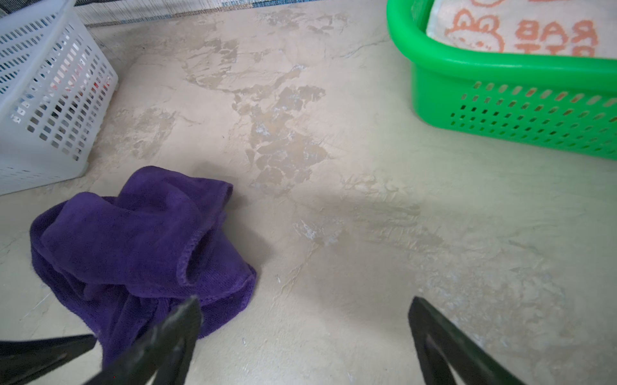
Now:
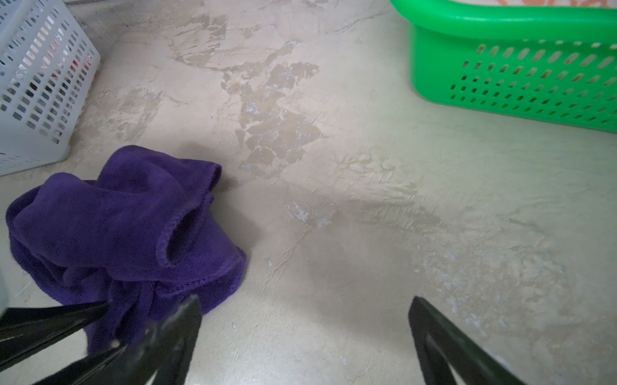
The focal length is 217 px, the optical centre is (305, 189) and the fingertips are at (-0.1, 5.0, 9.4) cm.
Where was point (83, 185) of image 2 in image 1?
[107, 205]
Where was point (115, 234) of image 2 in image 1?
[138, 254]
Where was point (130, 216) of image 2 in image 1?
[152, 237]
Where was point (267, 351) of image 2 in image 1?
[276, 367]
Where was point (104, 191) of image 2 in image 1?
[127, 211]
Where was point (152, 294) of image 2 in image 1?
[167, 309]
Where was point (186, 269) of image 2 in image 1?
[201, 287]
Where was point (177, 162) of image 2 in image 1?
[192, 181]
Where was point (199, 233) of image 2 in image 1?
[213, 251]
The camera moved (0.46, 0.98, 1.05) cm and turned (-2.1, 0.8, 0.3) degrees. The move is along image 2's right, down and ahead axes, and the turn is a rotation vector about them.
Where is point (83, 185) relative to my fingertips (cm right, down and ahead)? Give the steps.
In image 1: (107, 205)
Lens distortion: small
Corrected for the turn = (107, 205) rotated by (2.1, -0.8, -0.3) degrees = (102, 198)
Shift in x = 102 − 83 = 19 px
Pixels from centre = 102 − 305 = -203 px
Depth = (focal length × move right − pixels from centre × move ahead) / shift = (217 × 0.46 − (-203) × 1.05) / 19 = (99.82 − (-213.15)) / 19 = 312.97 / 19 = 16.5 cm
Right of the camera = (x − centre x) × depth / focal length = (83 − 305) × 16.5 / 217 = -16.9 cm
Down from the camera = (y − centre y) × depth / focal length = (185 − 189) × 16.5 / 217 = -0.3 cm
Offset = (right, down, depth) − fingertips = (-16.9, -0.3, 16.5) − (-0.1, 5.0, 9.4) = (-16.8, -5.3, 7.1) cm
Between the fingers? no
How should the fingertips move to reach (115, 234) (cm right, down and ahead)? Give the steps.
In image 1: (138, 254)
Lens distortion: small
Corrected for the turn = (138, 254) rotated by (2.1, -0.8, -0.3) degrees = (135, 247)
Shift in x = 135 − 115 = 20 px
Pixels from centre = 135 − 305 = -170 px
Depth = (focal length × move right − pixels from centre × move ahead) / shift = (217 × 0.46 − (-170) × 1.05) / 20 = (99.82 − (-178.5)) / 20 = 278.32 / 20 = 13.9 cm
Right of the camera ≈ -12.2 cm
Down from the camera ≈ 2.7 cm
Offset = (right, down, depth) − fingertips = (-12.2, 2.7, 13.9) − (-0.1, 5.0, 9.4) = (-12.1, -2.3, 4.5) cm
Between the fingers? no
